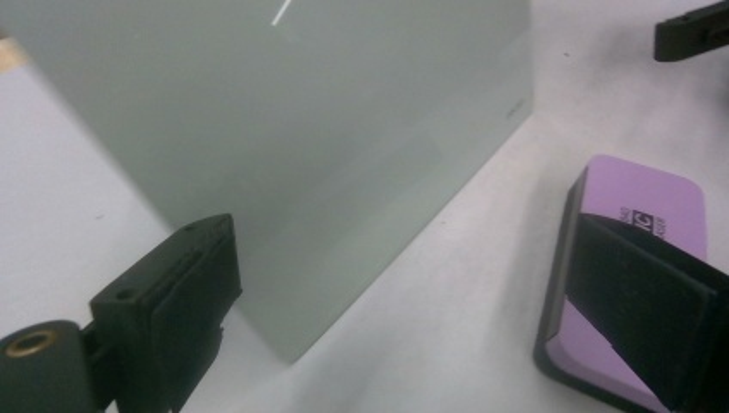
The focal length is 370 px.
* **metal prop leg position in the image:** not in view
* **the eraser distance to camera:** 166 mm
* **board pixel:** (284, 129)
